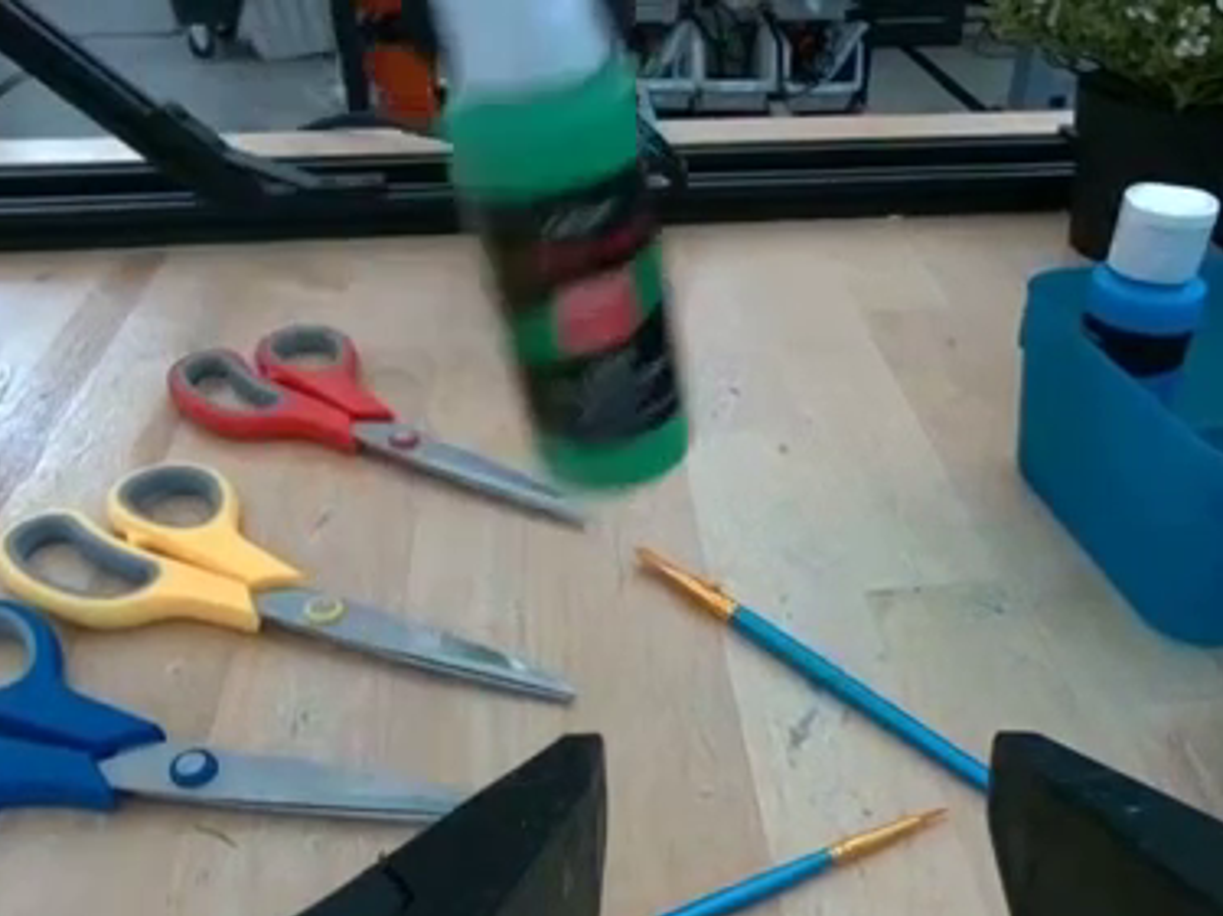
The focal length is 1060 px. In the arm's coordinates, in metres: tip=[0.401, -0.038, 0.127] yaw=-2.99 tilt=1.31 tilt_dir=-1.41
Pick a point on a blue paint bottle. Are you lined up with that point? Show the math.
Blue paint bottle: pixel (1149, 291)
Going straight down, the gripper lands: below the picture
Gap right in the picture: about 0.125 m
Gap up in the picture: about 0.234 m
Picture right, in the arm's axes = (cos(yaw), sin(yaw)) = (cos(-2.99), sin(-2.99)) = (-0.989, -0.151)
Picture up, in the arm's axes = (-sin(yaw), cos(yaw)) = (0.151, -0.989)
Move = gap right * picture right + gap up * picture up = 0.125 * (-0.989, -0.151) + 0.234 * (0.151, -0.989) = (-0.088, -0.250) m
Target = tip + move = (0.401, -0.038) + (-0.088, -0.250) = (0.313, -0.288) m
Distance to move = sqrt((-0.088)^2 + (-0.250)^2) = 0.265 m
Lined up (within 0.02 m)? 0.265 >= 0.02, so no
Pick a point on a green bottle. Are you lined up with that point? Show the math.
Green bottle: pixel (539, 118)
Going straight down, the gripper lands: below the picture
Gap right in the picture: about -0.035 m
Gap up in the picture: about 0.100 m
Picture right, in the arm's axes = (cos(yaw), sin(yaw)) = (cos(-2.99), sin(-2.99)) = (-0.989, -0.151)
Picture up, in the arm's axes = (-sin(yaw), cos(yaw)) = (0.151, -0.989)
Move = gap right * picture right + gap up * picture up = -0.035 * (-0.989, -0.151) + 0.100 * (0.151, -0.989) = (0.050, -0.094) m
Target = tip + move = (0.401, -0.038) + (0.050, -0.094) = (0.451, -0.132) m
Distance to move = sqrt(0.050^2 + (-0.094)^2) = 0.106 m
Lined up (within 0.02 m)? 0.106 >= 0.02, so no
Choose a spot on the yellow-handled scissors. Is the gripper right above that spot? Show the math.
Yellow-handled scissors: pixel (200, 575)
Going straight down, the gripper lands: below the picture
Gap right in the picture: about -0.160 m
Gap up in the picture: about 0.182 m
Picture right, in the arm's axes = (cos(yaw), sin(yaw)) = (cos(-2.99), sin(-2.99)) = (-0.989, -0.151)
Picture up, in the arm's axes = (-sin(yaw), cos(yaw)) = (0.151, -0.989)
Move = gap right * picture right + gap up * picture up = -0.160 * (-0.989, -0.151) + 0.182 * (0.151, -0.989) = (0.186, -0.156) m
Target = tip + move = (0.401, -0.038) + (0.186, -0.156) = (0.587, -0.194) m
Distance to move = sqrt(0.186^2 + (-0.156)^2) = 0.243 m
Lined up (within 0.02 m)? 0.243 >= 0.02, so no
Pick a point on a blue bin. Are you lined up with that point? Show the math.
Blue bin: pixel (1185, 484)
Going straight down, the gripper lands: below the picture
Gap right in the picture: about 0.119 m
Gap up in the picture: about 0.169 m
Picture right, in the arm's axes = (cos(yaw), sin(yaw)) = (cos(-2.99), sin(-2.99)) = (-0.989, -0.151)
Picture up, in the arm's axes = (-sin(yaw), cos(yaw)) = (0.151, -0.989)
Move = gap right * picture right + gap up * picture up = 0.119 * (-0.989, -0.151) + 0.169 * (0.151, -0.989) = (-0.092, -0.185) m
Target = tip + move = (0.401, -0.038) + (-0.092, -0.185) = (0.309, -0.223) m
Distance to move = sqrt((-0.092)^2 + (-0.185)^2) = 0.207 m
Lined up (within 0.02 m)? 0.207 >= 0.02, so no
